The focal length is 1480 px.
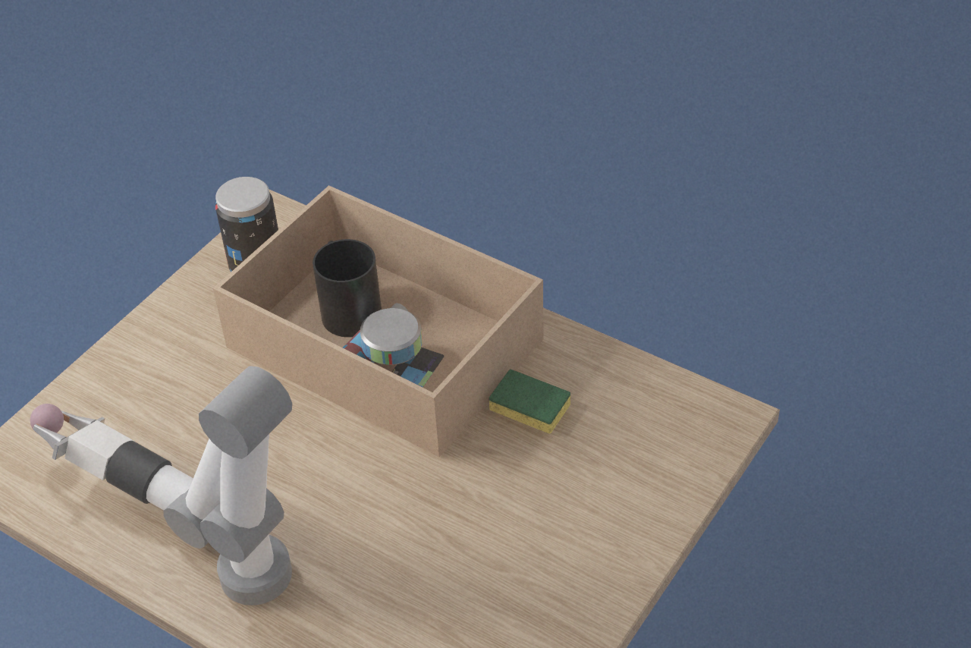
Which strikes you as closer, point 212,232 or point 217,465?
point 217,465

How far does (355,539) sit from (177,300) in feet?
1.761

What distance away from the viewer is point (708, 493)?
193.1 cm

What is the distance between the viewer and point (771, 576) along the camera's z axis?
9.035 ft

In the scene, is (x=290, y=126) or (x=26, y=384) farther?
(x=290, y=126)

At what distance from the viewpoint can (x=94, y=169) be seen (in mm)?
3661

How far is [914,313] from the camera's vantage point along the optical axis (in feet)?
10.552

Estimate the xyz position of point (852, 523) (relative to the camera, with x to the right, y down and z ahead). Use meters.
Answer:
(0.703, 0.382, 2.832)

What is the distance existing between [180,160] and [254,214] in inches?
62.94

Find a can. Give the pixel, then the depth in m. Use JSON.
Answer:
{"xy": [391, 336], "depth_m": 2.032}

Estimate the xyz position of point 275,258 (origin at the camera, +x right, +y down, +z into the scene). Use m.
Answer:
(-0.305, -0.096, 2.151)

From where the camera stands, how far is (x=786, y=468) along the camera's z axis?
9.614ft

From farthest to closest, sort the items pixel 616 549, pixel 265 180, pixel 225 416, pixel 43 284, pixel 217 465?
pixel 265 180, pixel 43 284, pixel 616 549, pixel 217 465, pixel 225 416

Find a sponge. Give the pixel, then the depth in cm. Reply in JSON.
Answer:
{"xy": [529, 401], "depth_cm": 201.9}

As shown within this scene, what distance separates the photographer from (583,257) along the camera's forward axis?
3377 mm

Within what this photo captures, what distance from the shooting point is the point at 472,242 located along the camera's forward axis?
134.89 inches

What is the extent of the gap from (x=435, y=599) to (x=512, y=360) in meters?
0.389

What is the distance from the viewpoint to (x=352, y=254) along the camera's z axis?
214.7 cm

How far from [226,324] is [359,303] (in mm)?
191
